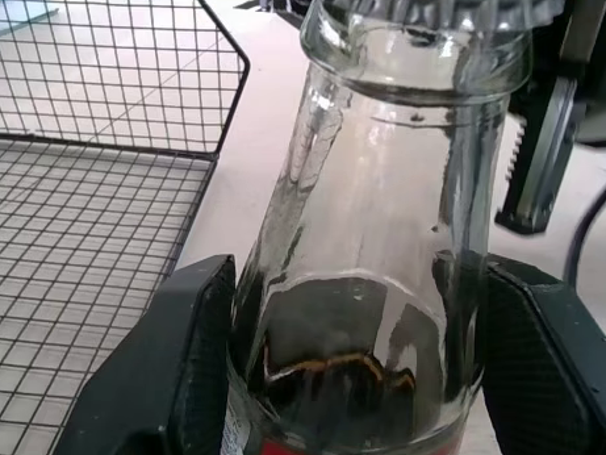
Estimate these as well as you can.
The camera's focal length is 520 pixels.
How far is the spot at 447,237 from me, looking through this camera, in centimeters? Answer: 8 centimeters from the camera.
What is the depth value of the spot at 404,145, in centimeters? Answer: Around 8 centimeters.
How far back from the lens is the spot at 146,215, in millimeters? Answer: Its depth is about 307 millimeters.
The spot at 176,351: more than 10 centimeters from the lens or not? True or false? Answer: false
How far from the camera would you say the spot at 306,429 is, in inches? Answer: About 3 inches from the camera.
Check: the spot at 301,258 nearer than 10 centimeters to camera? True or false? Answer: true
